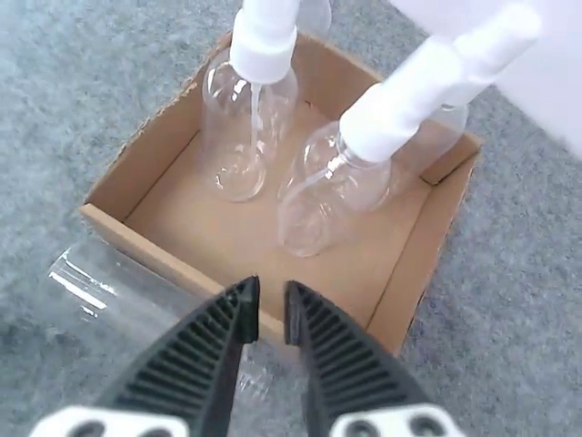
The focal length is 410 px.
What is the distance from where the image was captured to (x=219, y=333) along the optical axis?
0.10 metres

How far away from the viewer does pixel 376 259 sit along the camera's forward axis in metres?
0.26

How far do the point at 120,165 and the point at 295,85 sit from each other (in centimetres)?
8.9

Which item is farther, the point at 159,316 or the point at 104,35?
the point at 104,35

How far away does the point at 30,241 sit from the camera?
0.713 feet

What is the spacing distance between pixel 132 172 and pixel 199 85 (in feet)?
0.20

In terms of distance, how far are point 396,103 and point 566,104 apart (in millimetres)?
260

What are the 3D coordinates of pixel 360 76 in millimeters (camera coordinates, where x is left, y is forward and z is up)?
(-37, 246, 86)

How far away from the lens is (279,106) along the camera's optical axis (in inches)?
6.98

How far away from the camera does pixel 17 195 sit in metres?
0.22

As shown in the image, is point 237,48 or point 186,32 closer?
point 237,48

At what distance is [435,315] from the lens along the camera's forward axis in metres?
0.26

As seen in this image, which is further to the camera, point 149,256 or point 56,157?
point 56,157

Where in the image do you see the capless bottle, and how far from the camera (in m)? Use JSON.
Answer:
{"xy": [110, 287], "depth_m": 0.219}

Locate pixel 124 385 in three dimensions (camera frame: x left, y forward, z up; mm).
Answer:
(35, 82, -33)

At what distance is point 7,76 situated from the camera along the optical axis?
0.25m

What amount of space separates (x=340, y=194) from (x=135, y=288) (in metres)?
0.12

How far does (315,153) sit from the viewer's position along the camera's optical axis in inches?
6.98
